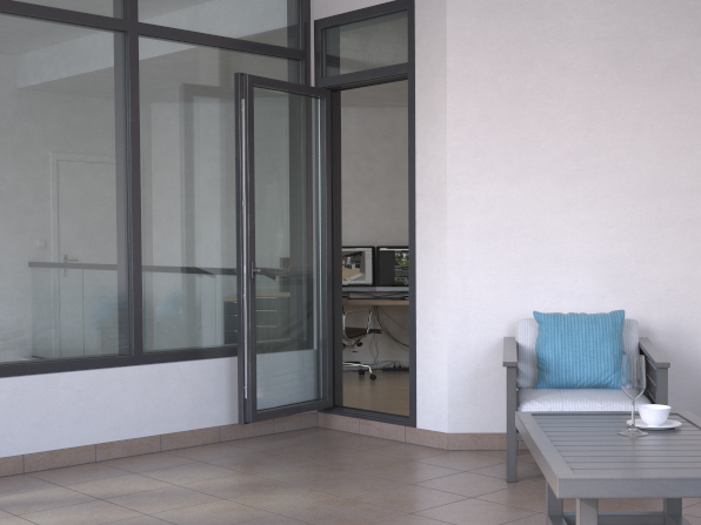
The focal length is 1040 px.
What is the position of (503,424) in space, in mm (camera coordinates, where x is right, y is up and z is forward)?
(869, -919, 5842)

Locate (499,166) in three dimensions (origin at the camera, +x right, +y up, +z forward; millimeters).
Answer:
(836, 541, 5830)

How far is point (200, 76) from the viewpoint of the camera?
20.4ft

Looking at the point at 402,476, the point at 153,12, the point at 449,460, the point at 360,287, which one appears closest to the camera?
the point at 402,476

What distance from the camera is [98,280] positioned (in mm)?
5777

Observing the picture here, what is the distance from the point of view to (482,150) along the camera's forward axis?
5.83m

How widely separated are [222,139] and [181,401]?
157 centimetres

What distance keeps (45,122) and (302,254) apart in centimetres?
171

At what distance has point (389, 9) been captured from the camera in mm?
6175

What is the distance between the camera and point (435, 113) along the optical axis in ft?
19.4

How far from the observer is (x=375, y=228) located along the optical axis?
1072 centimetres

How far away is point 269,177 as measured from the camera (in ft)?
20.4

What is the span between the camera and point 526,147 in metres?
5.82

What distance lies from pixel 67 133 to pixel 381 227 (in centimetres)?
538

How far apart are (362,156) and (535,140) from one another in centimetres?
500

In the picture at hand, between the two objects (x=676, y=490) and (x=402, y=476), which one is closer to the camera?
(x=676, y=490)

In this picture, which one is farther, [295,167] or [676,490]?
[295,167]

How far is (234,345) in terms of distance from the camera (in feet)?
20.9

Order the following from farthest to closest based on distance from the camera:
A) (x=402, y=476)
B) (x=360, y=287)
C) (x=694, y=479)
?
(x=360, y=287)
(x=402, y=476)
(x=694, y=479)

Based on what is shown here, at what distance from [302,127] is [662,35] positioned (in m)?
2.19

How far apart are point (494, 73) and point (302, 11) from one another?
1499 millimetres

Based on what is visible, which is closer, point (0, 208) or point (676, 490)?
point (676, 490)

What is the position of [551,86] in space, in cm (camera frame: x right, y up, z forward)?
(112, 99, 580)
